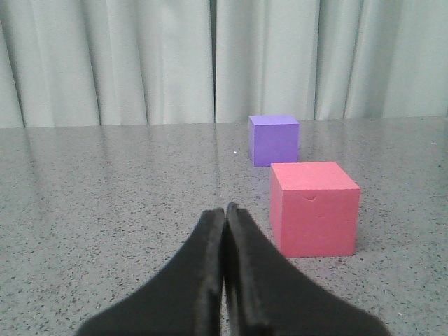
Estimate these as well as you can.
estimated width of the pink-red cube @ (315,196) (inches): 2.9
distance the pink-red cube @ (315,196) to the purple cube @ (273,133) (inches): 8.2
